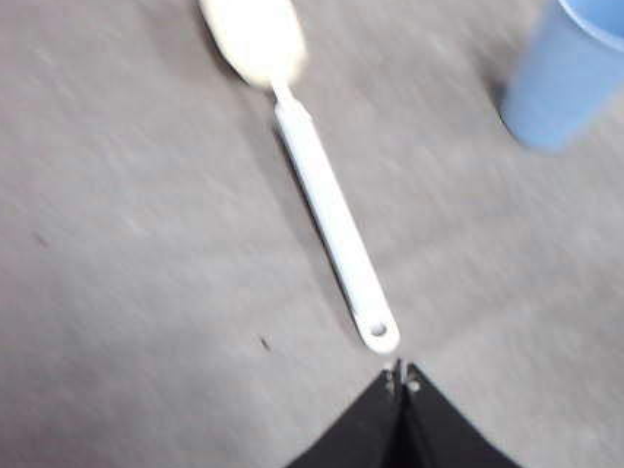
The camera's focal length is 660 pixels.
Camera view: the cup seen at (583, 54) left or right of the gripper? right
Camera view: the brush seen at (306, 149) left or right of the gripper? left
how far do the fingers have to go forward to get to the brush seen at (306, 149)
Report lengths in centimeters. 27.3 centimeters
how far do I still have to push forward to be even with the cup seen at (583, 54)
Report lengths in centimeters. 33.4 centimeters
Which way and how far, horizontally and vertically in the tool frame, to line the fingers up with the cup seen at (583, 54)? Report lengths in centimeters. 11.8 centimeters right and 4.1 centimeters up
